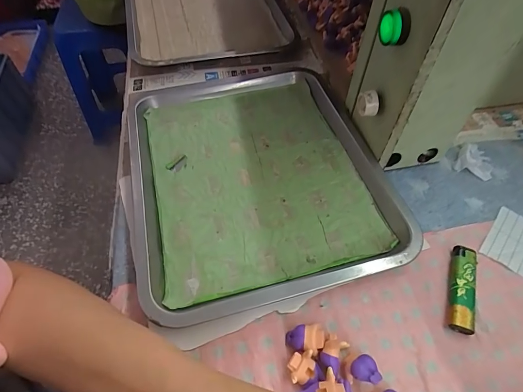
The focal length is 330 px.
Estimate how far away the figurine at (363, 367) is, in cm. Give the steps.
Opposite edges: (344, 373), (380, 373)
Real size ≈ 2.8 cm
Apparent size = 380 − 344 = 36 px
Depth = focal length × real size ÷ apparent size = 330 × 2.8 ÷ 36 = 25.7 cm
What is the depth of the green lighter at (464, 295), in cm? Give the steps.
Opposite edges: (463, 246), (460, 332)
Real size ≈ 7.9 cm
Apparent size = √((463 − 460)² + (332 − 246)²) = 86 px
Depth = focal length × real size ÷ apparent size = 330 × 7.9 ÷ 86 = 30.3 cm
